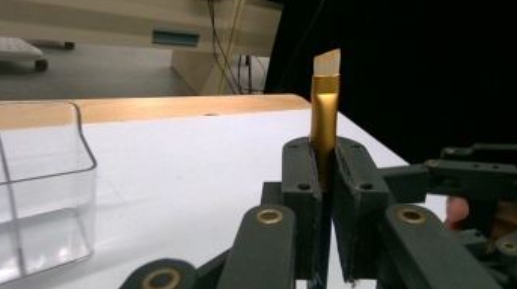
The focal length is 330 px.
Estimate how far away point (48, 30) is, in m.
1.149
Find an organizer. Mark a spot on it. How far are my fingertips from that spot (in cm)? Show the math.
Where the fingertips would meet: at (316, 167), depth ≈ 11.4 cm
Organizer: at (30, 158), depth ≈ 22.8 cm
Forward = object depth - fingertip depth = 22.8 - 11.4 = 11.4 cm
Right of the fingertips ≈ -19.1 cm
Down from the fingertips ≈ 0.1 cm
Distance = √(forward² + right² + down²) = √(11.4² + (-19.1)² + 0.1²) = 22.2 cm
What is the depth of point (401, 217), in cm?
7.0
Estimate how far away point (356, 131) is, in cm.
59.9
